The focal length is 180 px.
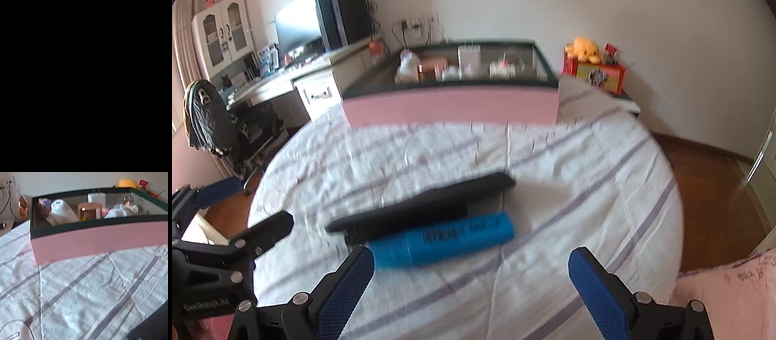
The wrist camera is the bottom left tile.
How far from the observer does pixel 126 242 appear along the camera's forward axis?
0.291 metres

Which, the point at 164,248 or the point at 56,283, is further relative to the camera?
the point at 164,248

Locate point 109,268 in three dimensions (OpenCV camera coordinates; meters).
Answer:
(0.036, 0.017, 0.253)

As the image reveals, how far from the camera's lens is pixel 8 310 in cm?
19.2

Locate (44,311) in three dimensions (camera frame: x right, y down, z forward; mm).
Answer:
(-45, 62, 190)

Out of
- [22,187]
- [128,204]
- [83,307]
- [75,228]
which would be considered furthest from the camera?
[22,187]

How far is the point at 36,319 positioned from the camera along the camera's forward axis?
0.180 meters

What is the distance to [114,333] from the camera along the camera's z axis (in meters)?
0.162

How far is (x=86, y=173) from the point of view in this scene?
4.271ft

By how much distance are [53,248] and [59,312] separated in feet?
0.359

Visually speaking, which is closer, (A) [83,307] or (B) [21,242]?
(A) [83,307]

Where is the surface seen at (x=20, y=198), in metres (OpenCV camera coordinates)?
(-0.449, -0.441, 1.205)

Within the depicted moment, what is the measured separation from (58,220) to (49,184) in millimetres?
1067

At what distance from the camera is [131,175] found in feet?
4.495

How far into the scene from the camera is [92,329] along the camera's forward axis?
0.549 ft

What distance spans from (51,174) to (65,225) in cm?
117.2

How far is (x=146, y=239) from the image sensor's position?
0.296 meters

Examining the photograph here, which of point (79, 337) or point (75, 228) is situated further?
point (75, 228)

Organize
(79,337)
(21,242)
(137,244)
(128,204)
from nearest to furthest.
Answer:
1. (79,337)
2. (137,244)
3. (21,242)
4. (128,204)

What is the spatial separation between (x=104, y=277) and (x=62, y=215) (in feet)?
0.583

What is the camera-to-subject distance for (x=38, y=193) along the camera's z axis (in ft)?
4.272

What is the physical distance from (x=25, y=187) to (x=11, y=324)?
1.291 m

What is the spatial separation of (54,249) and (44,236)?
2.7 centimetres
